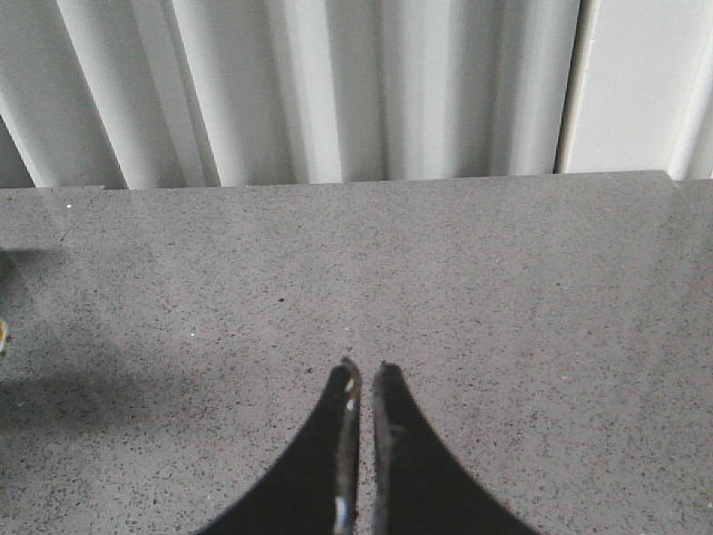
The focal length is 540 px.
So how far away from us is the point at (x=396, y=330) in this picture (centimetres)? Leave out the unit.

46.3

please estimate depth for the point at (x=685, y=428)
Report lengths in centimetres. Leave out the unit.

37.0

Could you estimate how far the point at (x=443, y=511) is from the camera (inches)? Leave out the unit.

2.6

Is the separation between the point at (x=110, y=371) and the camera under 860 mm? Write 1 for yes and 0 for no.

1

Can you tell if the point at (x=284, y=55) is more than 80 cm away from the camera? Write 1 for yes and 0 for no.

0

